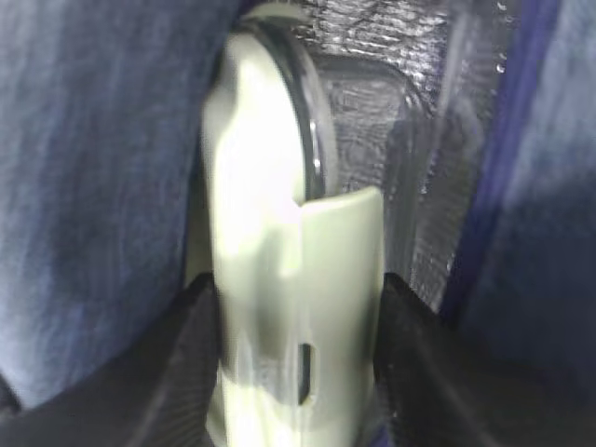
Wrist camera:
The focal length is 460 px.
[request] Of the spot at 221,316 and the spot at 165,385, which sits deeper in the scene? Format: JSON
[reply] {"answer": "spot at 221,316"}
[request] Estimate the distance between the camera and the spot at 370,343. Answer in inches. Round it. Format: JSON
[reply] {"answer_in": 4}
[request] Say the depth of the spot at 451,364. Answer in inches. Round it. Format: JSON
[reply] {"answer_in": 3}
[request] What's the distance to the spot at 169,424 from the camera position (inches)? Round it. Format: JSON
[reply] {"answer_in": 3}
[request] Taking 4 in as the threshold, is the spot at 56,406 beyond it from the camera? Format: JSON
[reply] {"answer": false}
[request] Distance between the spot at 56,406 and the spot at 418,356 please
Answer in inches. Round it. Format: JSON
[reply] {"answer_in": 2}
